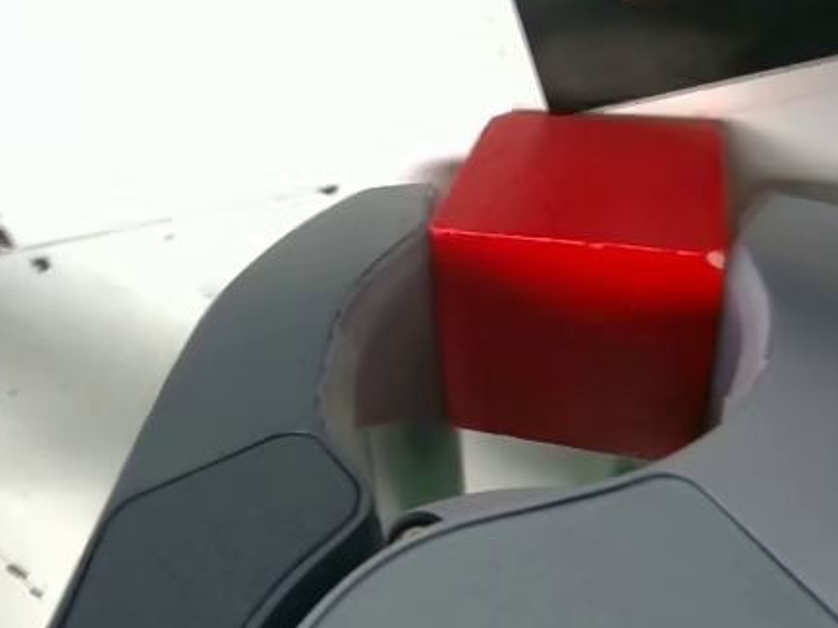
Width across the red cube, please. approx. 4.2 cm
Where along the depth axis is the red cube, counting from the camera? approx. 10.7 cm
